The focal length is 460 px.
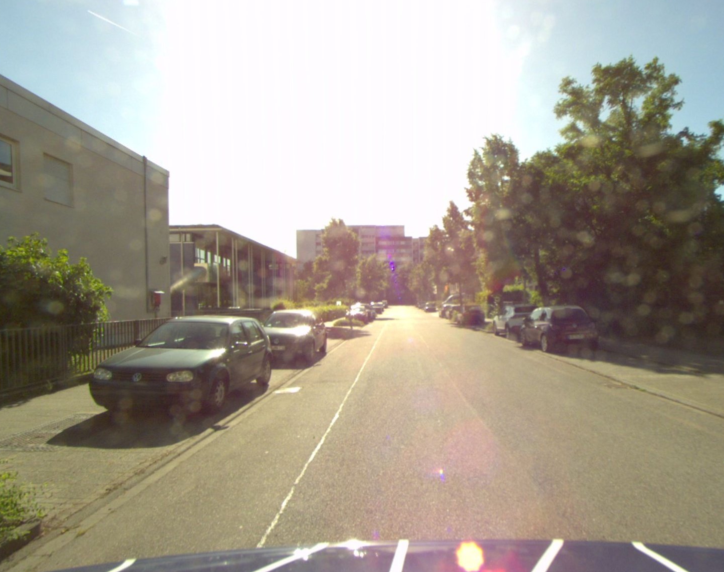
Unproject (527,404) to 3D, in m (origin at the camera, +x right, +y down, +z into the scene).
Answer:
(2.90, 2.05, 7.51)

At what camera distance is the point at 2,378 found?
806cm

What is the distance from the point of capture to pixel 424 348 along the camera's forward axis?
16938mm

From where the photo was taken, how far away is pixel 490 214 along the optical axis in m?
22.1

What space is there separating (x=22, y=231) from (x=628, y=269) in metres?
22.2

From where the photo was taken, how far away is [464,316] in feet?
105

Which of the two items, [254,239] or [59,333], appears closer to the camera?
[59,333]

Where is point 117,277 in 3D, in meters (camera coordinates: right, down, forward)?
(-9.75, -0.28, 19.64)

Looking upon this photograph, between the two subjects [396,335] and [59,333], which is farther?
[396,335]

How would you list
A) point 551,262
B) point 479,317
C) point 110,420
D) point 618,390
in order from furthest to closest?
point 479,317 → point 551,262 → point 618,390 → point 110,420

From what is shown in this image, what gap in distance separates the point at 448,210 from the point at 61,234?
95.5 feet

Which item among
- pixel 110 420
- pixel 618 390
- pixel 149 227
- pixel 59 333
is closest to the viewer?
pixel 110 420

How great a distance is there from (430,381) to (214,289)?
101ft

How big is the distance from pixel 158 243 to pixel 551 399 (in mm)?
20218

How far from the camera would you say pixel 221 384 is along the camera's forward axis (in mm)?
7411

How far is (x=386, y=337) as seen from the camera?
74.0ft

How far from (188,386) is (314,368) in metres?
6.36

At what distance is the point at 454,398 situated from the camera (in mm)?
8139

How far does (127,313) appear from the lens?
66.5 ft

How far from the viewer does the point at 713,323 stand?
17.7m

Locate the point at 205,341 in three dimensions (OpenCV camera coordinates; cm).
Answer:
(-314, 117, 968)

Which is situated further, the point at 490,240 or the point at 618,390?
the point at 490,240

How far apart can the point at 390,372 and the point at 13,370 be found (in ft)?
24.6
